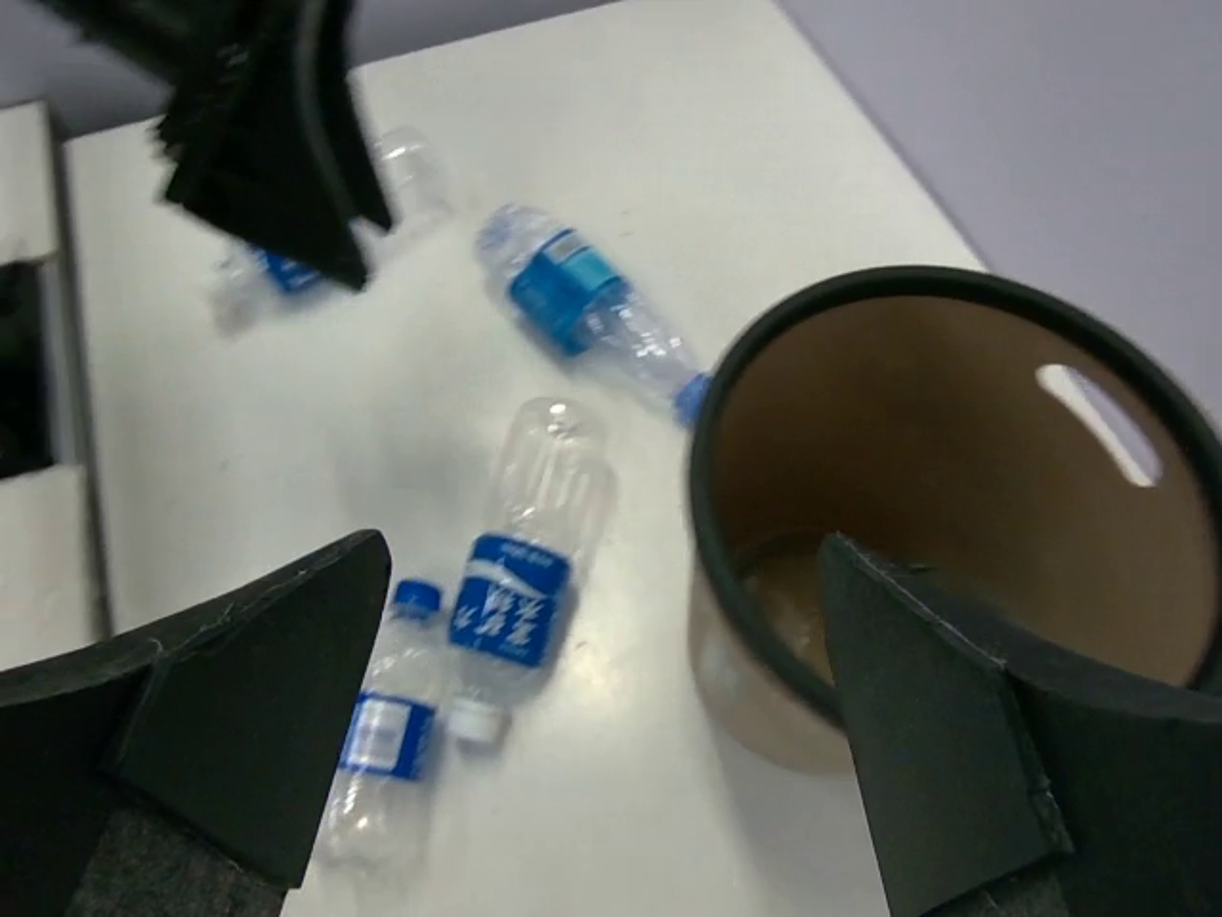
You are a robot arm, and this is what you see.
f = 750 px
**Question:** I'm curious how wide the label at pixel 510,593 is.
(A) 2.8 centimeters
(B) 5.8 centimeters
(C) 1.3 centimeters
**Answer:** (B)

**Question:** How far from the camera would you say the blue-capped bottle at pixel 375,820 is?
(A) 13.5 centimeters
(B) 40.8 centimeters
(C) 23.5 centimeters
(D) 70.9 centimeters
**Answer:** (B)

**Question:** Depth reading at the label at pixel 510,593?
(A) 43.2 centimeters
(B) 30.5 centimeters
**Answer:** (A)

